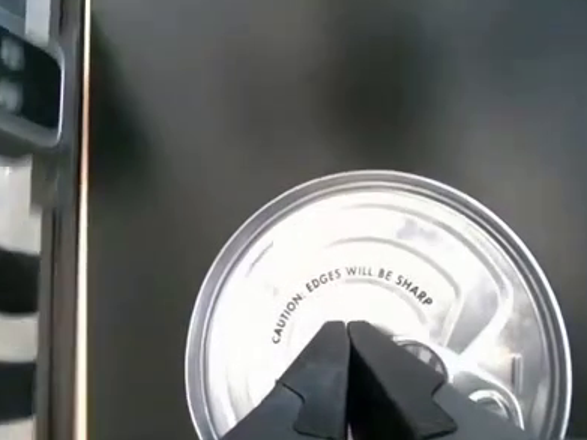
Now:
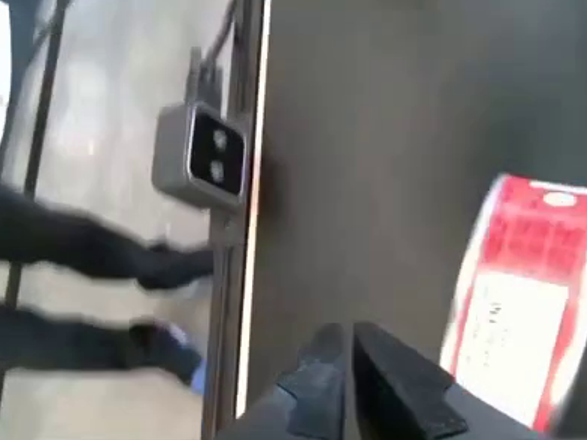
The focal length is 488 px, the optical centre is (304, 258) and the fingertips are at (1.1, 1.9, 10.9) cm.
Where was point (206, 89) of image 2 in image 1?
out of view
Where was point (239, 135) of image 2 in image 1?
[50, 55]
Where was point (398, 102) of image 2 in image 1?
out of view
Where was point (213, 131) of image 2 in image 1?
[0, 39]
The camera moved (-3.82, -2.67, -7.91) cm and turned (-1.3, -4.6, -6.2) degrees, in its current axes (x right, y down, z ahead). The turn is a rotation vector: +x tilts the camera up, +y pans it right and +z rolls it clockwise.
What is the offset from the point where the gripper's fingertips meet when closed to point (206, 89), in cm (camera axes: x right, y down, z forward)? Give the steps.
Match in image 1: out of view, so can't triangulate
Depth ≈ 27.6 cm
Right of the camera = (x - centre x) · depth / focal length = (206 - 304) · 27.6 / 488 = -5.5 cm
Down from the camera = (y - centre y) · depth / focal length = (89 - 258) · 27.6 / 488 = -9.6 cm
From the fingertips = (right, down, depth) - fingertips = (-5.5, -9.6, 27.6) - (1.1, 1.9, 10.9) = (-6.6, -11.5, 16.7) cm
Between the fingers? no
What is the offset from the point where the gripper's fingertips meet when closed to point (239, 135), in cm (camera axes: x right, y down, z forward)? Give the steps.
Match in image 1: (50, 55)
Lens distortion: small
With the camera's turn undone = (50, 55) rotated by (1.3, 4.6, 6.2) degrees = (119, 26)
Parallax in x = 119 - 239 = -120 px
Pixels from centre = 119 - 304 = -185 px
Depth = (focal length · move right - pixels from centre · move ahead) / parallax = (488 · (-3.82) - (-185) · (-7.91)) / (-120) = (-1864.16 - 1463.35) / (-120) = -3327.51 / (-120) = 27.7 cm
Right of the camera = (x - centre x) · depth / focal length = (239 - 304) · 27.7 / 488 = -3.7 cm
Down from the camera = (y - centre y) · depth / focal length = (135 - 258) · 27.7 / 488 = -7.0 cm
From the fingertips = (right, down, depth) - fingertips = (-3.7, -7.0, 27.7) - (1.1, 1.9, 10.9) = (-4.8, -8.9, 16.8) cm
Between the fingers? no
